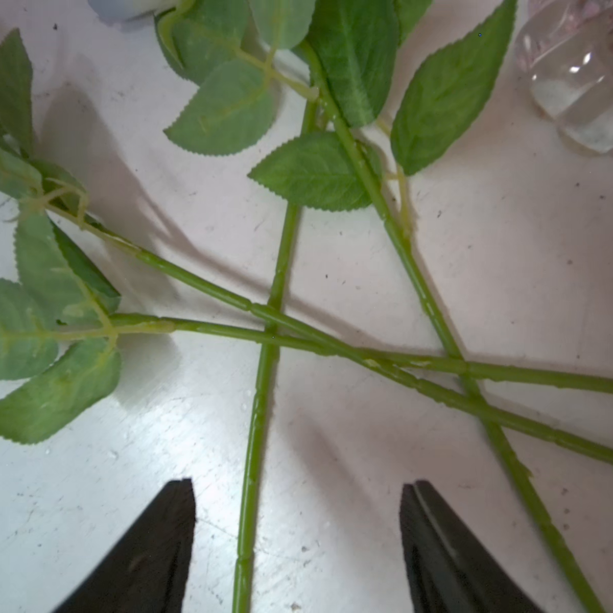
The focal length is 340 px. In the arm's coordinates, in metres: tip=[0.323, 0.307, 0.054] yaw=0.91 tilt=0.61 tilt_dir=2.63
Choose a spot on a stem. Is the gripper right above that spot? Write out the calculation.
Stem: at (516, 469)
Where the gripper would land: (318, 454)
Gap right in the picture: about 0.074 m
Gap up in the picture: about -0.001 m
Picture right, in the arm's axes = (cos(yaw), sin(yaw)) = (cos(0.91), sin(0.91)) = (0.614, 0.790)
Picture up, in the arm's axes = (-sin(yaw), cos(yaw)) = (-0.790, 0.614)
Move = gap right * picture right + gap up * picture up = 0.074 * (0.614, 0.790) + (-0.001) * (-0.790, 0.614) = (0.046, 0.058) m
Goal = tip + move = (0.323, 0.307) + (0.046, 0.058) = (0.369, 0.365) m
Length of the move = sqrt(0.046^2 + 0.058^2) = 0.074 m
Lined up (within 0.02 m)? 0.074 >= 0.02, so no
